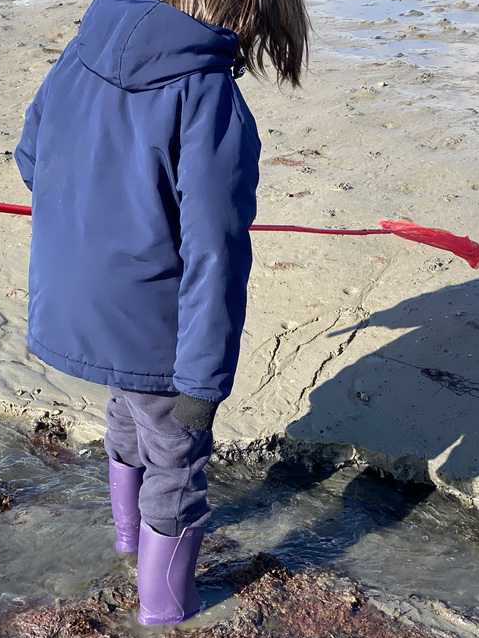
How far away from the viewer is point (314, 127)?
4.80m

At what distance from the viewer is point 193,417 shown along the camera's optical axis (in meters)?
1.98

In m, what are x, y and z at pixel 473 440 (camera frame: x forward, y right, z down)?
(2.96, 0.70, 0.36)

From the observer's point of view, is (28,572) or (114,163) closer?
(114,163)

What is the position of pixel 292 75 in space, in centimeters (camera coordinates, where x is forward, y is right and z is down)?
(205, 11, -51)

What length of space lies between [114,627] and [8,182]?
2461mm

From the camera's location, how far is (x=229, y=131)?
1.84 m

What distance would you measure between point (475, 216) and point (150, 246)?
2388 millimetres

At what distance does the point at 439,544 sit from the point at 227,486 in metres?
0.62

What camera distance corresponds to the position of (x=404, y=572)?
2.54 m

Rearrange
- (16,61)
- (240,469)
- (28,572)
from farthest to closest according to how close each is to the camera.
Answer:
(16,61)
(240,469)
(28,572)

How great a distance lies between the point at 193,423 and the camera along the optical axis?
1986 mm

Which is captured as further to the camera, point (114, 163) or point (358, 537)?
point (358, 537)

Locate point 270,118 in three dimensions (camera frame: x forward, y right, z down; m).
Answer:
(4.92, 0.16, -1.01)

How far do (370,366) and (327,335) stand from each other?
212 mm

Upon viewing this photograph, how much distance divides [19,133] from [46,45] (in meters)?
1.39

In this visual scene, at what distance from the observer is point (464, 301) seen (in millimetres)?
3510

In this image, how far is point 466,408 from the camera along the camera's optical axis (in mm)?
3061

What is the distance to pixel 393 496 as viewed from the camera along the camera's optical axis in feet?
9.43

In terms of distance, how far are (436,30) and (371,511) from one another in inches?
162

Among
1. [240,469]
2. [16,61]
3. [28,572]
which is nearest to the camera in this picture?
[28,572]

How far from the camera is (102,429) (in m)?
3.01

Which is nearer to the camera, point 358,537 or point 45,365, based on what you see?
point 358,537
